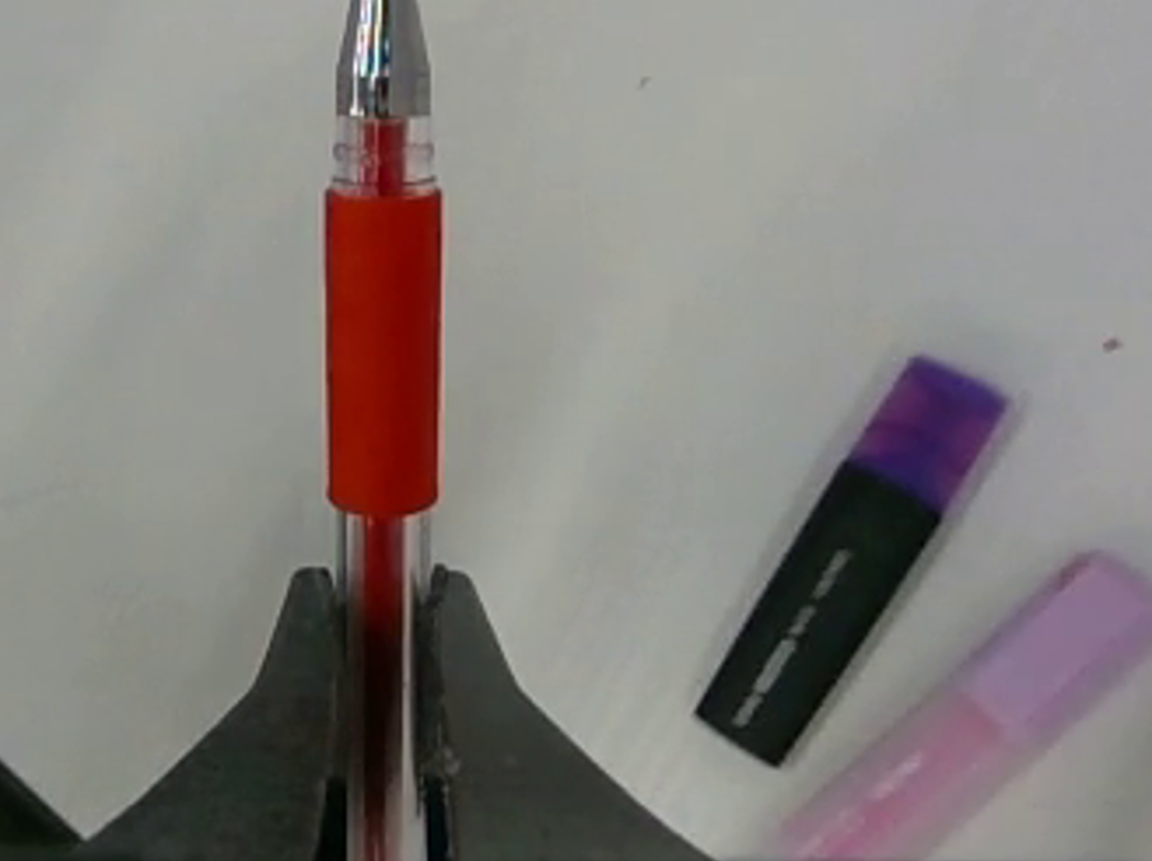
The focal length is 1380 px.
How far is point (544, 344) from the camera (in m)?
0.389
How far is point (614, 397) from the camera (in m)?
0.376
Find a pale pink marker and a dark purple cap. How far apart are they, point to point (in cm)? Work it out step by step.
Pale pink marker: pixel (1097, 621), depth ≈ 29.8 cm
Dark purple cap: pixel (926, 439), depth ≈ 32.5 cm
Offset in the image plane ≈ 4.8 cm
Depth offset = 32.5 - 29.8 = 2.7 cm
Straight-line distance = √(offset in the image plane² + depth offset²) = √(4.8² + 2.7²) = 5.5 cm
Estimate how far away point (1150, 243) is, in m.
0.335
